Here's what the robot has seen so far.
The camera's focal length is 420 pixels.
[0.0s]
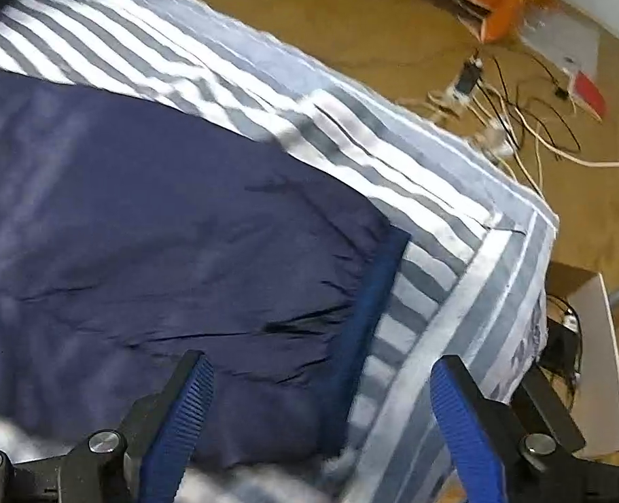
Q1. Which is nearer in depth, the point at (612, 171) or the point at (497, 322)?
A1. Checking the point at (612, 171) against the point at (497, 322), the one with less depth is the point at (497, 322).

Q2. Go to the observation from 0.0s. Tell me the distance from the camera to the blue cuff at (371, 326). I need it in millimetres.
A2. The depth of the blue cuff at (371, 326) is 187 mm.

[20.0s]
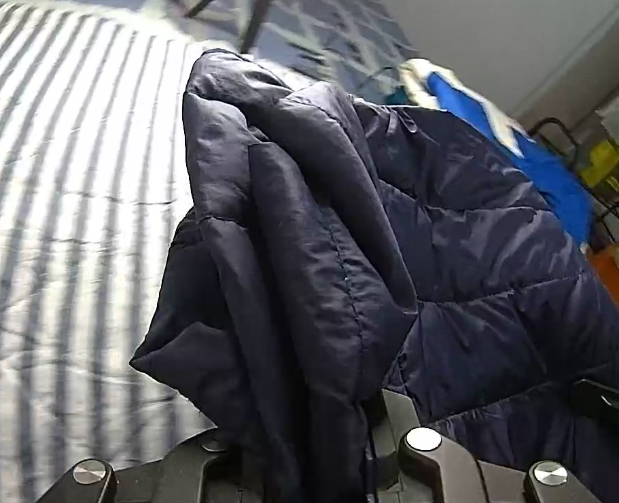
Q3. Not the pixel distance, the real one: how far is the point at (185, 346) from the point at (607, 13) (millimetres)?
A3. Measured in 3D, the distance from the point at (185, 346) to the point at (607, 13) is 2513 mm.

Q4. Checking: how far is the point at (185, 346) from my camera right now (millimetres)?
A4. The z-distance from the camera to the point at (185, 346) is 83 mm.

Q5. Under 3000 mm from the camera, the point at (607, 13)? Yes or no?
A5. Yes

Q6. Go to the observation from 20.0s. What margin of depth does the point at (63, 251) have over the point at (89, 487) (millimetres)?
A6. The depth gap between the point at (89, 487) and the farther point at (63, 251) is 158 mm.

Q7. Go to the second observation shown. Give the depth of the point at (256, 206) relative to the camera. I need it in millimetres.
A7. Along the camera's viewing axis, the point at (256, 206) is 91 mm out.

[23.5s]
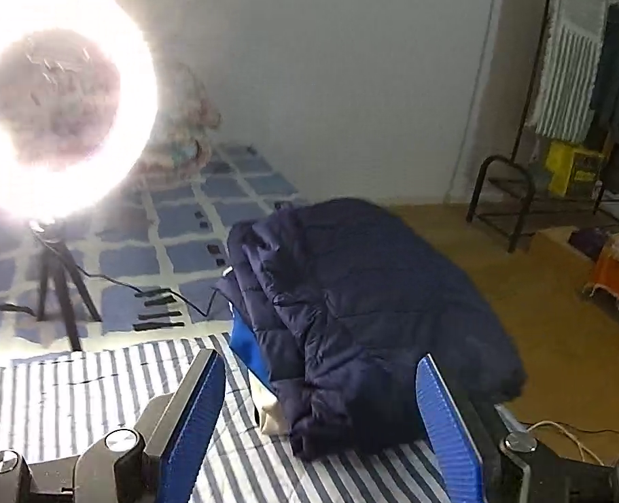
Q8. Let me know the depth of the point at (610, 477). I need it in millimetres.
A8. The camera sees the point at (610, 477) at a depth of 64 mm.

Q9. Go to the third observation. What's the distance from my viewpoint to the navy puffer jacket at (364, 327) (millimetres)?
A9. Along the camera's viewing axis, the navy puffer jacket at (364, 327) is 445 mm out.

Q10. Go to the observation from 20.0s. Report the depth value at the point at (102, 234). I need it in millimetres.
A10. The scene depth at the point at (102, 234) is 240 mm.

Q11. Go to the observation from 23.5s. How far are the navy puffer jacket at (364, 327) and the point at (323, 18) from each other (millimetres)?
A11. From the navy puffer jacket at (364, 327) to the point at (323, 18) it is 1468 mm.

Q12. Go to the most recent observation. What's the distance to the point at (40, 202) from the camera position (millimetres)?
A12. From where the picture was taken, the point at (40, 202) is about 403 mm away.

